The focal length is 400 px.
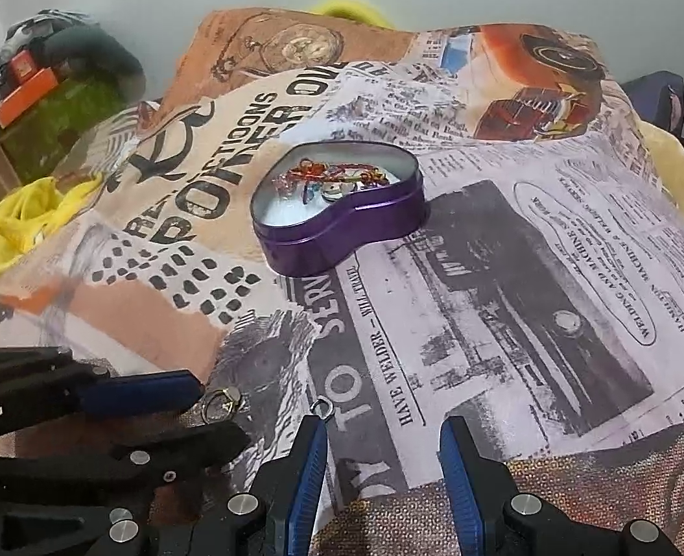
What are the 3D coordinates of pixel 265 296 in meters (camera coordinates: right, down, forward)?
(-0.041, 0.009, 0.215)

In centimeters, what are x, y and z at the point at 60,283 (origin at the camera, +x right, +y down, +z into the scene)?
(-18.4, -0.3, 21.5)

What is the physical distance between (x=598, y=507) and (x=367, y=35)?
751 millimetres

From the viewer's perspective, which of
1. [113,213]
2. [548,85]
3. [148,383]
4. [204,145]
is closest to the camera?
[148,383]

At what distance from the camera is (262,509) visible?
7.3 cm

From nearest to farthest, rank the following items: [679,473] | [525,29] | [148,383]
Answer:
[679,473]
[148,383]
[525,29]

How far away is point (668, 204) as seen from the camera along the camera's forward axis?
0.768 ft

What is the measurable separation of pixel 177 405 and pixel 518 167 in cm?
25.4

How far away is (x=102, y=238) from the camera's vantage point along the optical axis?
247mm

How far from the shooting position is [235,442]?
14.5 centimetres

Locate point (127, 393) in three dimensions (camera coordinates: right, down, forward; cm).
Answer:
(-9.2, 4.5, 14.7)

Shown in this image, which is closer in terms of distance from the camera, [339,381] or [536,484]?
[536,484]

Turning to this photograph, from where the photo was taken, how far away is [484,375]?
0.15m

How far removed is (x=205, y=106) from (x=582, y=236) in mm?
364

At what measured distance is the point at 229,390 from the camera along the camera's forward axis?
0.17 metres

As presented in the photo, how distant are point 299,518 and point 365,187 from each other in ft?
0.60

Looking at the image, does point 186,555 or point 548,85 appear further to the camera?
point 548,85

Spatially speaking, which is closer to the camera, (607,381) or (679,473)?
(679,473)

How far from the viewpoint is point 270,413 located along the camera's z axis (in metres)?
0.16

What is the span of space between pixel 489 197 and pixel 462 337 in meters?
0.11

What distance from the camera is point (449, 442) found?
0.338ft

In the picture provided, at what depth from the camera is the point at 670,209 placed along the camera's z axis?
228 millimetres

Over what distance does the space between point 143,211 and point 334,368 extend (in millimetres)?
211
